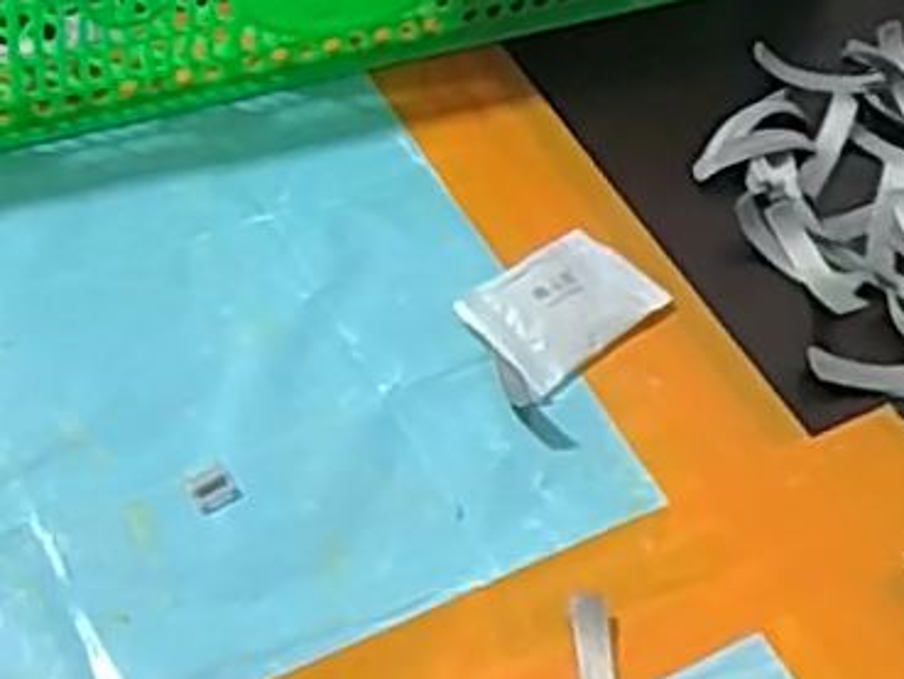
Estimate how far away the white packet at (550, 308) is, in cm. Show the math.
Edges: (506, 397), (666, 290)
True size ≈ 6.2 cm
Apparent size = sqrt((666 - 506)^2 + (397 - 290)^2) = 192 px
Focal length ≈ 1440 px
Distance = focal length * true size / apparent size = 1440 * 6.2 / 192 = 46.5 cm
